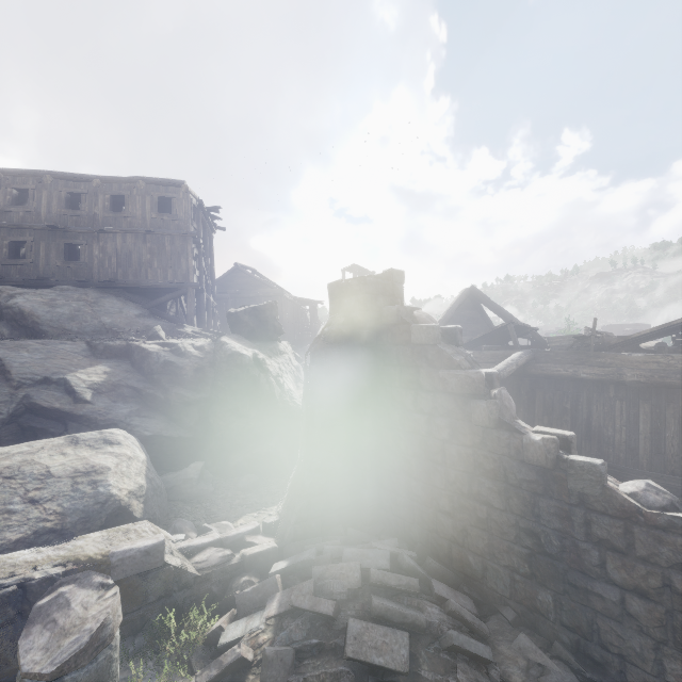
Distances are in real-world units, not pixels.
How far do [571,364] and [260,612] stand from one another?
31.8ft

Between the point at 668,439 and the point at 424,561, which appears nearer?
the point at 424,561

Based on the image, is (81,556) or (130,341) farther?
(130,341)

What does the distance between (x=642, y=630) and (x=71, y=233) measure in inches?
947

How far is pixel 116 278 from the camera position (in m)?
18.0

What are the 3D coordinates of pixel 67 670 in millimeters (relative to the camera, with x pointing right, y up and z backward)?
(-1705, -2057, -2127)

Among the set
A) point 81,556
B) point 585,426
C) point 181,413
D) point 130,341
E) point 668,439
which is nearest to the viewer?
point 81,556

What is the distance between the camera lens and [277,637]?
4191 millimetres

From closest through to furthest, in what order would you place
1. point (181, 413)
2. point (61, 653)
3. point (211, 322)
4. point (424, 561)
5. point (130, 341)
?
point (61, 653) < point (424, 561) < point (181, 413) < point (130, 341) < point (211, 322)

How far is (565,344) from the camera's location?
10.7m

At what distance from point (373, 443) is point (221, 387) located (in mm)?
7022

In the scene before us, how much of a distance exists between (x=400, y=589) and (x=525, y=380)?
781 centimetres

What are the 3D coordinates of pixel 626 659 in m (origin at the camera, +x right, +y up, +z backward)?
(3.36, -3.75, -4.02)

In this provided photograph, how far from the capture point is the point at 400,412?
21.6 ft

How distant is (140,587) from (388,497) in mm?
4258

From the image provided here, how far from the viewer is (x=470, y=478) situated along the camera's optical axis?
5496 mm

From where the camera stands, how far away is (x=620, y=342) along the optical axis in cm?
949

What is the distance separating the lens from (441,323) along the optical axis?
15375 mm

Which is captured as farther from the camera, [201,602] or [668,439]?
[668,439]

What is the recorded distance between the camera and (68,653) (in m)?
2.15

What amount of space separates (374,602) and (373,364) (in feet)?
13.0

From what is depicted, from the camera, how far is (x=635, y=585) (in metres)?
3.95

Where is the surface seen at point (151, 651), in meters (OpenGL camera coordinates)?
(-2.39, -3.92, -4.30)
